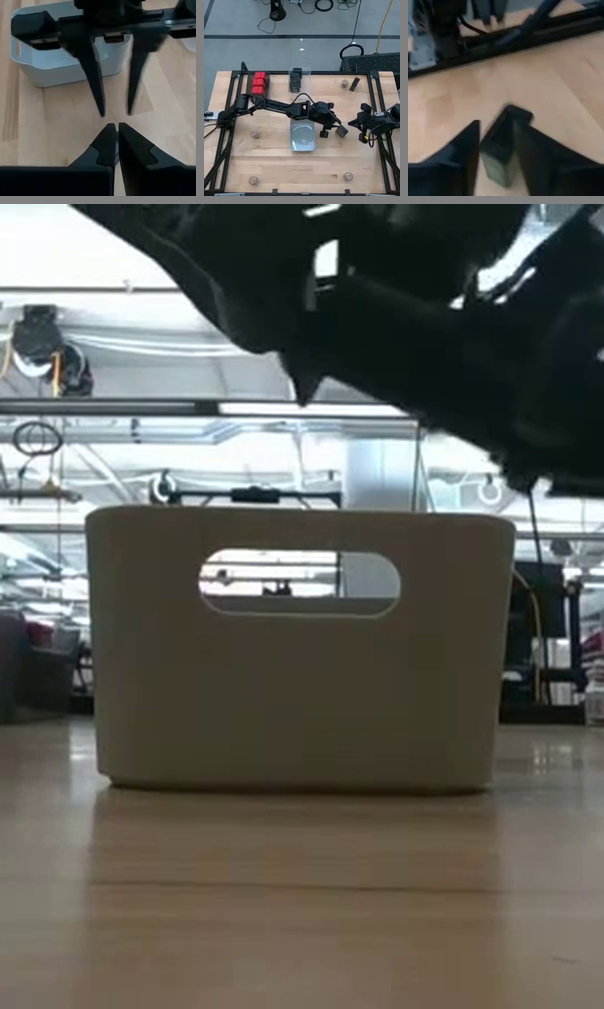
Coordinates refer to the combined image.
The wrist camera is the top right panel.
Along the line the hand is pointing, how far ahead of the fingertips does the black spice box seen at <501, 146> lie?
Approximately 29 millimeters.

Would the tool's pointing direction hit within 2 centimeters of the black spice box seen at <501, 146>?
no

